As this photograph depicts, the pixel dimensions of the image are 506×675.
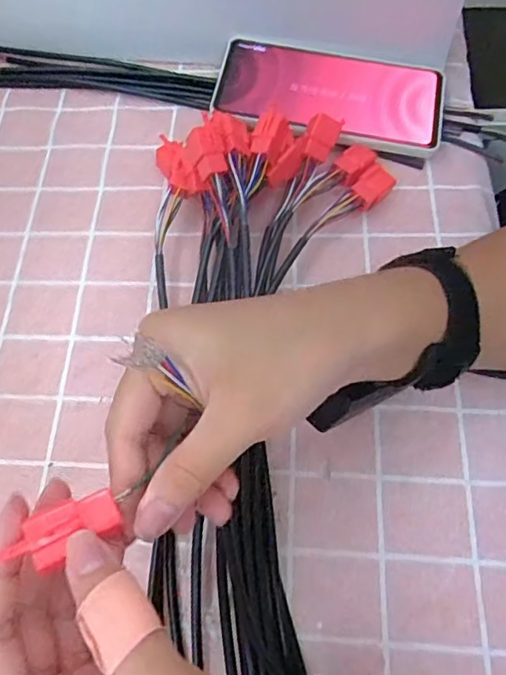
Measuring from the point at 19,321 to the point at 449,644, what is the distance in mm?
307

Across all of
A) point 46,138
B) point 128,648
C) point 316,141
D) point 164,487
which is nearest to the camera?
point 128,648

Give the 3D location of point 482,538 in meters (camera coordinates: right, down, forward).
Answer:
(0.121, 0.105, 0.311)

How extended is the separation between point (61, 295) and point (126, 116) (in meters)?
0.159

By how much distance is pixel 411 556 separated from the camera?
309mm

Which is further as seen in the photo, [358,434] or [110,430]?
[358,434]

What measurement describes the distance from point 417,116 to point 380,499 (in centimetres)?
26.0

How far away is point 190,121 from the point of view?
42.9 centimetres

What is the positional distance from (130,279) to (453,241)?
216 mm

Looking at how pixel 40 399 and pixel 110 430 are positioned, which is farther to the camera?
pixel 40 399

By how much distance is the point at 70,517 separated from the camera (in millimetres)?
193

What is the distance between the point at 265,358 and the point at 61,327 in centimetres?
20.8

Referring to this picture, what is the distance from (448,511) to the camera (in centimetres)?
31.6

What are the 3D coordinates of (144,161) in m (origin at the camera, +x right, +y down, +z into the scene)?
(-0.083, -0.134, 0.412)

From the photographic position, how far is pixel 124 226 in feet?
1.287

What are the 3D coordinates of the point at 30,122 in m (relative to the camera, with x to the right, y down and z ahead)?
(-0.178, -0.172, 0.430)

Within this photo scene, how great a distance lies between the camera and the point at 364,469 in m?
0.324

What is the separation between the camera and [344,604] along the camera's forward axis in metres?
0.302

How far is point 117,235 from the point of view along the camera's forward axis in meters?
0.390

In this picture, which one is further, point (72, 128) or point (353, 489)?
point (72, 128)

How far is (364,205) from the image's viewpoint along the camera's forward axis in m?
0.370

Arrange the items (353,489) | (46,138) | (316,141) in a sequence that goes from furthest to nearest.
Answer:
(46,138) → (316,141) → (353,489)

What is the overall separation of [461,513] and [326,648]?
0.326 feet
